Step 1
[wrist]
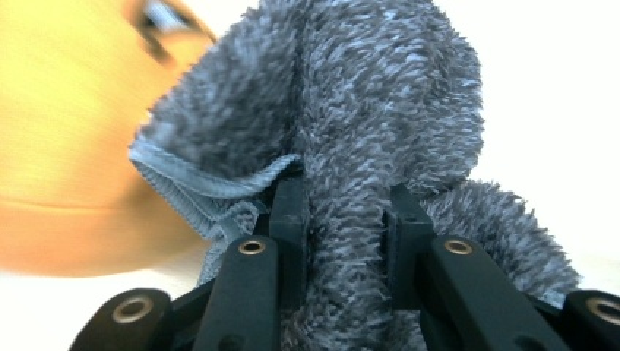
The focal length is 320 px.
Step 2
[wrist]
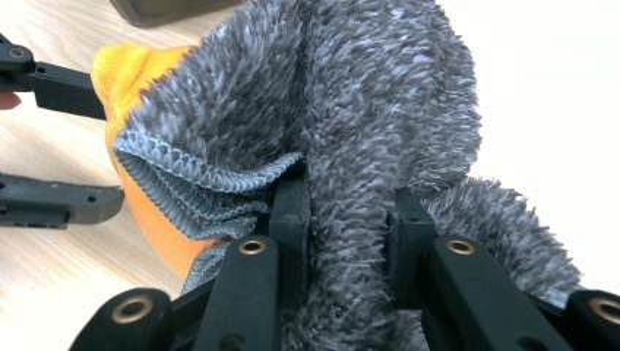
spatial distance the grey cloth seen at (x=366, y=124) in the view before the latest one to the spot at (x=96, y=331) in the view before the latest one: 71 millimetres.
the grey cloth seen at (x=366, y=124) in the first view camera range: 85 millimetres.
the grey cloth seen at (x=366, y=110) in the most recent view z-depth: 84 millimetres.
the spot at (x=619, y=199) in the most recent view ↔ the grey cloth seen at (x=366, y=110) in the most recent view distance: 235 millimetres.
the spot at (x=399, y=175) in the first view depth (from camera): 91 millimetres.
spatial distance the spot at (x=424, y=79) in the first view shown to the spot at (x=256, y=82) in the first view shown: 45 millimetres.
